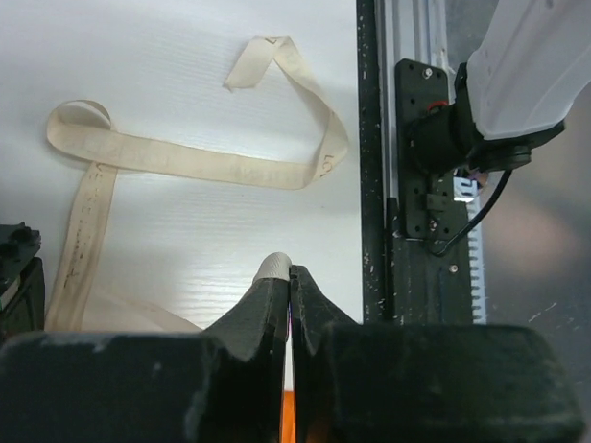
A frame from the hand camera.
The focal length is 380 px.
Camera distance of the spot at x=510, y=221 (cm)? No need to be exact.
46 cm
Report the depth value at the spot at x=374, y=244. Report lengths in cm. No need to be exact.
38 cm
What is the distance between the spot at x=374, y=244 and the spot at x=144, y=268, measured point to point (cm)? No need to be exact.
22 cm
